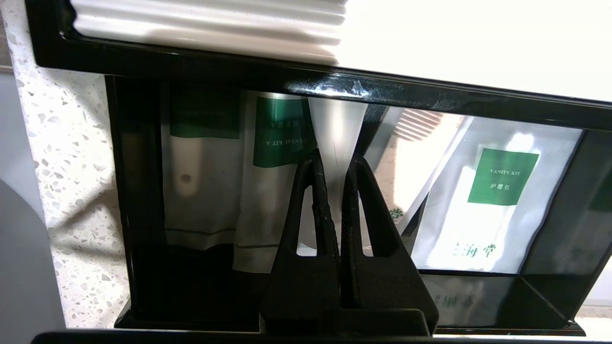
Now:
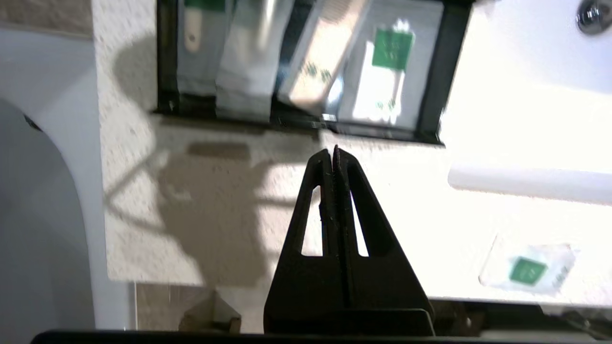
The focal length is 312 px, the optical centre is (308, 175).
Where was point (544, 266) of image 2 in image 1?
out of view
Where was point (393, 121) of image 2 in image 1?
[488, 269]
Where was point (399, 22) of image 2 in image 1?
[519, 136]
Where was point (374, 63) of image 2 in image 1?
[471, 198]
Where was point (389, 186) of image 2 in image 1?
hidden
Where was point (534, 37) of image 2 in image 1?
out of view
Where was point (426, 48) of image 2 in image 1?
[554, 171]
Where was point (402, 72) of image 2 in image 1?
[512, 208]
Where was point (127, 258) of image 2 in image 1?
out of view
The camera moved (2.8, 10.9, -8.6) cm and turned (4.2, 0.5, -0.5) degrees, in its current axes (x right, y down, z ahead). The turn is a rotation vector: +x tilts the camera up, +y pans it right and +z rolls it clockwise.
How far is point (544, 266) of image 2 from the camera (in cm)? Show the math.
In image 1: out of view, so can't triangulate
Depth ≈ 32.1 cm
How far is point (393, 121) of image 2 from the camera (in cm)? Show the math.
In image 1: (488, 269)
Lens distortion: small
Without the rotation = (488, 269) rotated by (-4.2, -0.5, 0.5) degrees = (488, 296)
Shift in y = 296 - 121 = 175 px
Pixels from centre = 296 - 175 = 121 px
Depth = (focal length · move down - pixels from centre · move ahead) / shift = (312 · 10.9 - 121 · (-8.6)) / 175 = (3400.8 - (-1040.6)) / 175 = 4441.4 / 175 = 25.4 cm
